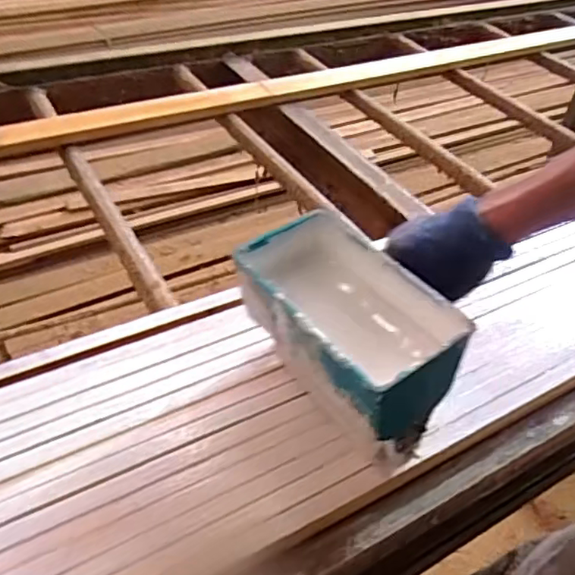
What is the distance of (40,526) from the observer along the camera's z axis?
46.2 cm

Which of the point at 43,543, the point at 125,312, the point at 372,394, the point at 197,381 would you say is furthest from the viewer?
the point at 125,312

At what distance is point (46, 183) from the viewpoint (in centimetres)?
216.7

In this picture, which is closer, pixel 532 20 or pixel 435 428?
pixel 435 428

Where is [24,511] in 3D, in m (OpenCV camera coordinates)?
(-0.206, 0.176, 0.468)

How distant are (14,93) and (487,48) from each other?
3.627 ft

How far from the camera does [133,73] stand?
1259mm

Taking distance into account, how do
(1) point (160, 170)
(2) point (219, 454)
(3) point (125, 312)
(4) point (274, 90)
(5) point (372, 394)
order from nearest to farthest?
(5) point (372, 394), (2) point (219, 454), (4) point (274, 90), (3) point (125, 312), (1) point (160, 170)

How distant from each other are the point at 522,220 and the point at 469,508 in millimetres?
288

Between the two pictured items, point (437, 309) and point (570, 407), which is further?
point (570, 407)

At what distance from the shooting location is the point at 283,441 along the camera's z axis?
536 mm

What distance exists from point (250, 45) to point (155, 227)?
887 millimetres

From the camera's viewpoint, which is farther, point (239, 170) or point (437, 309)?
point (239, 170)

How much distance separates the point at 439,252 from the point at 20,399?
1.299 feet

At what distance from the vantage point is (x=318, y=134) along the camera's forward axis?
112.4 cm

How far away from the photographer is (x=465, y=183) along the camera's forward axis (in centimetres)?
106.7

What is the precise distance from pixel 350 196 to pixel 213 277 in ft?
2.69

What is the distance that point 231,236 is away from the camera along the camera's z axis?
6.981 feet

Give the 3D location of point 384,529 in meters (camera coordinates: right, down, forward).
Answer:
(0.084, 0.208, 0.512)

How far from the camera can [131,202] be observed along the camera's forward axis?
7.400 ft

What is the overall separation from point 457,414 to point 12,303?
1.61m

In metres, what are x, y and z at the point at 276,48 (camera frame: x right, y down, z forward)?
(-0.026, -0.566, 1.408)

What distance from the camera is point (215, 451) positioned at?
20.59 inches
